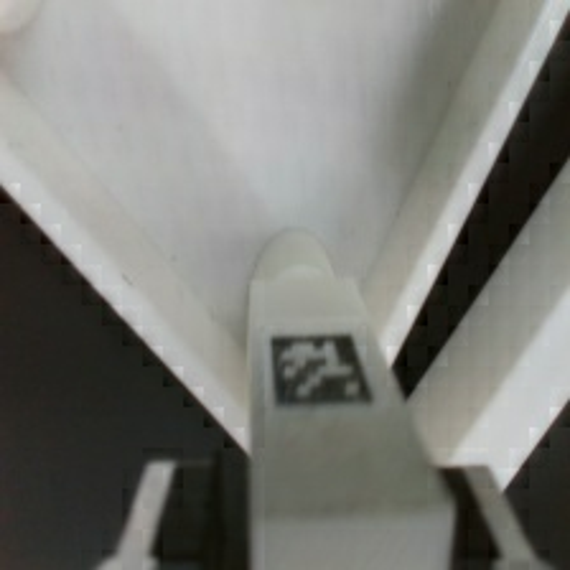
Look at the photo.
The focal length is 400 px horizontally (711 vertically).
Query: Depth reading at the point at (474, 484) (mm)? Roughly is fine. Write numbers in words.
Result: Eighty-two millimetres.
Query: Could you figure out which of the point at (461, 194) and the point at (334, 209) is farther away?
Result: The point at (334, 209).
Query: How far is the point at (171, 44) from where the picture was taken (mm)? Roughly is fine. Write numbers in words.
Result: One hundred twenty-nine millimetres.
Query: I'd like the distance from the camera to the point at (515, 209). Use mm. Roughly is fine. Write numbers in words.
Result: One hundred fifty-three millimetres.
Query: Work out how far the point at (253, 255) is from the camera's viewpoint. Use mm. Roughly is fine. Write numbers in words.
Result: One hundred forty-four millimetres.
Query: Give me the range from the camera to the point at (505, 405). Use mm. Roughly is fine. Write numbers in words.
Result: One hundred thirty-eight millimetres.
